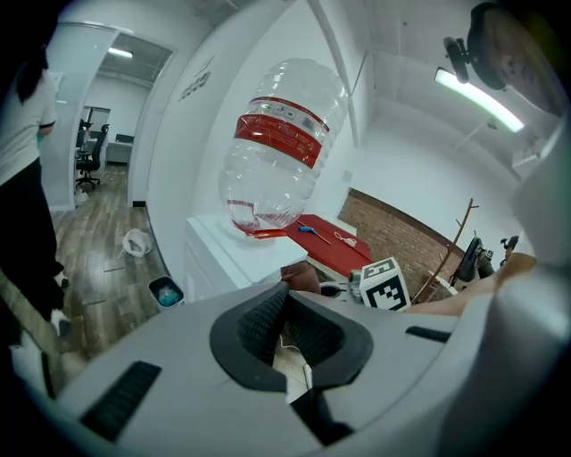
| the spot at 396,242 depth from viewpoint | 210 cm |
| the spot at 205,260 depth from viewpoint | 27 cm |
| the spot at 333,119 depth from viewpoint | 25 cm |
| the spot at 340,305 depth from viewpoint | 7 cm |
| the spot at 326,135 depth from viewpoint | 25 cm |
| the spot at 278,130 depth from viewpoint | 21 cm |
